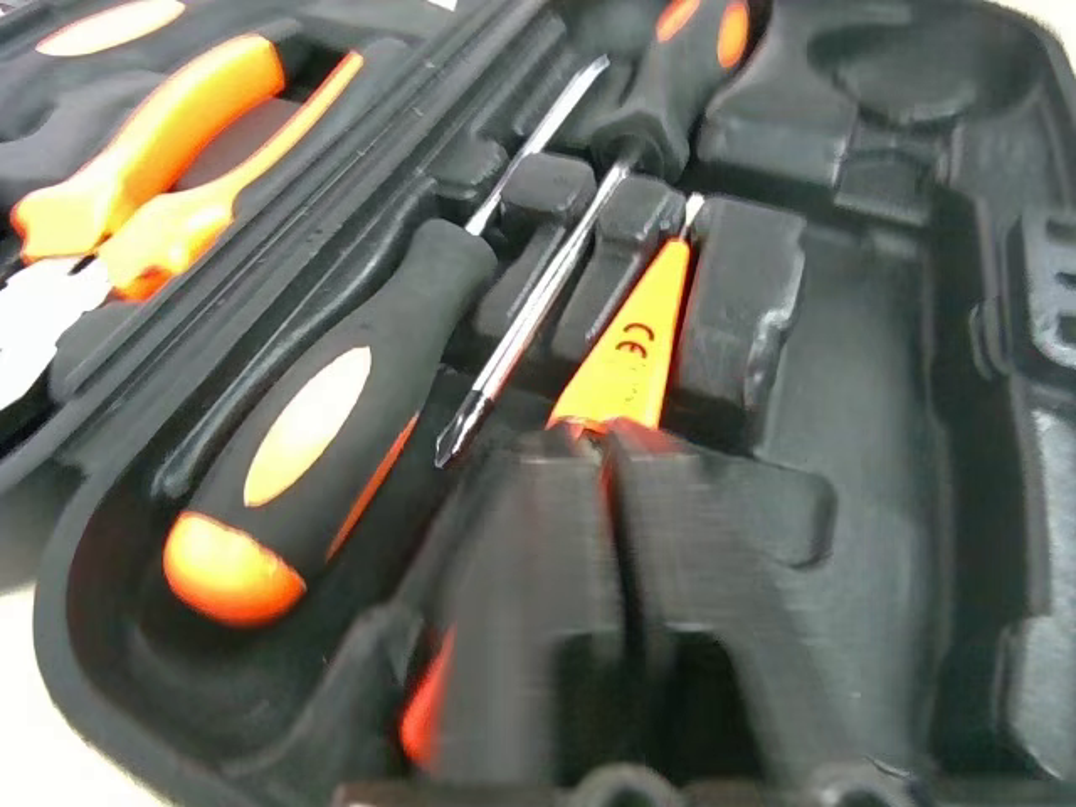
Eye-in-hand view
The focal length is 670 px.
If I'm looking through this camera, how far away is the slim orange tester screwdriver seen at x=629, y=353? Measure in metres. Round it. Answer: I'd estimate 0.11 m.
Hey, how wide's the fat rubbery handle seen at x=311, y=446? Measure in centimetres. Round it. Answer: Looks like 2 cm.
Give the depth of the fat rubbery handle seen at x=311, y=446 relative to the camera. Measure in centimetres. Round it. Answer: 10 cm, roughly.
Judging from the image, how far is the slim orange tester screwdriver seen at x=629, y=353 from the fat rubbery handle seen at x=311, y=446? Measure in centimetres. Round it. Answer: That's roughly 5 cm.
